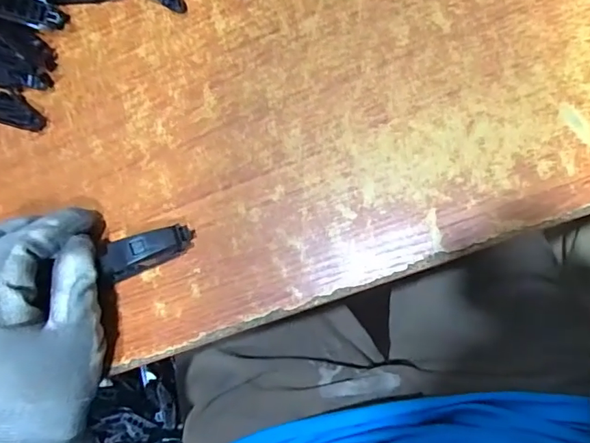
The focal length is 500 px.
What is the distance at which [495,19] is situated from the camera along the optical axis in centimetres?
30.0

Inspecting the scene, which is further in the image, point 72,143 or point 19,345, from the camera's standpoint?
point 72,143

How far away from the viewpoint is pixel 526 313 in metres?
0.397

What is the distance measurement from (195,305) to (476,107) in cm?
21.6

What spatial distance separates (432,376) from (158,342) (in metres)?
0.220

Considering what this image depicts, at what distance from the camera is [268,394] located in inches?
16.13

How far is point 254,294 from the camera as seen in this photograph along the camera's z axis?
1.048 ft

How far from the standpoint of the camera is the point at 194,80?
351mm

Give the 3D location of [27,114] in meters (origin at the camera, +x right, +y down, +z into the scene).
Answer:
(-0.179, -0.071, 0.370)

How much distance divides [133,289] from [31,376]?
78 millimetres

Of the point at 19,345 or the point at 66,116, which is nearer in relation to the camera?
the point at 19,345

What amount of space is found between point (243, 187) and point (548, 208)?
0.189m

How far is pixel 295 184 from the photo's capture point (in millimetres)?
323

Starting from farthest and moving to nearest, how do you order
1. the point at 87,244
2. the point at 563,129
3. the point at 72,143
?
the point at 72,143 → the point at 87,244 → the point at 563,129

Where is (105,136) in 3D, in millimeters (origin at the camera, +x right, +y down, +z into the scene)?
(-127, -56, 364)

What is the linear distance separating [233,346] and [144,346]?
101 millimetres

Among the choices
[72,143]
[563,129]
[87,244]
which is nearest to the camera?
[563,129]

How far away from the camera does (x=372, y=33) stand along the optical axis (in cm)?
32.1

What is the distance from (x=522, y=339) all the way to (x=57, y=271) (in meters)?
0.349

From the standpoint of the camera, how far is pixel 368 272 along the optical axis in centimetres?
30.1

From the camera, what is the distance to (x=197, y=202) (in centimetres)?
33.8

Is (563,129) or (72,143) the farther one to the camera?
(72,143)

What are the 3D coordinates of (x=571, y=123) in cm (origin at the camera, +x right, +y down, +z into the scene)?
(16.2, -5.7, 27.8)
